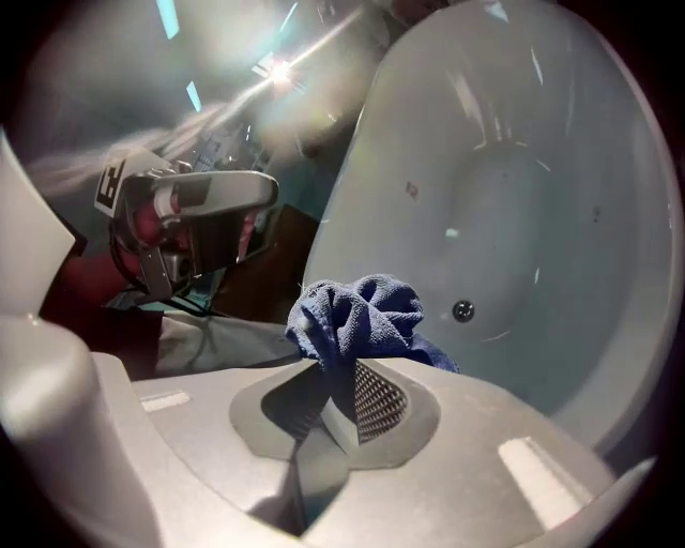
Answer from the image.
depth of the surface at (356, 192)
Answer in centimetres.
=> The depth is 42.2cm.
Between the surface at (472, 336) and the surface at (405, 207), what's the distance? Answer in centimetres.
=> Estimated: 46.6cm.
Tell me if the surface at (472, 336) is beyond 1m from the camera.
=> no
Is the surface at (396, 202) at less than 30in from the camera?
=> yes
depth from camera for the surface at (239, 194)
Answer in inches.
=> Roughly 3.9in.
